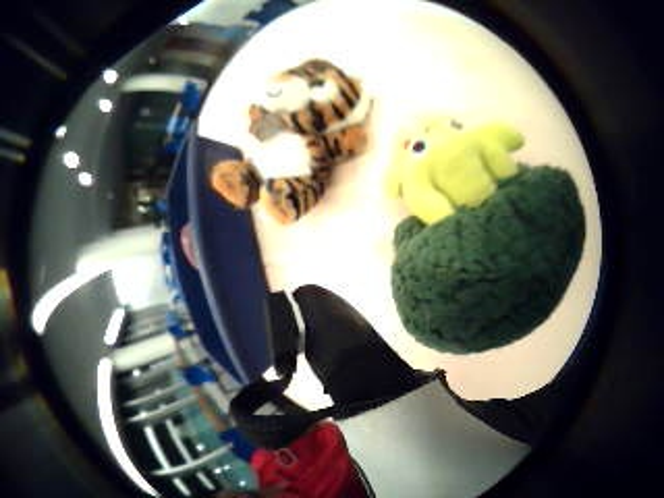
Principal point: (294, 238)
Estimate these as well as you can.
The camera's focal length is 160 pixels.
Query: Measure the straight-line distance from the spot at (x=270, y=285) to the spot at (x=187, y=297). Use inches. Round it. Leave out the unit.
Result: 9
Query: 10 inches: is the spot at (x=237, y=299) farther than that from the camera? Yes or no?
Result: no
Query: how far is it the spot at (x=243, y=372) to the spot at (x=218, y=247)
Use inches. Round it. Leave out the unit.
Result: 6
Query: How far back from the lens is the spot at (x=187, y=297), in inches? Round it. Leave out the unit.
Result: 12
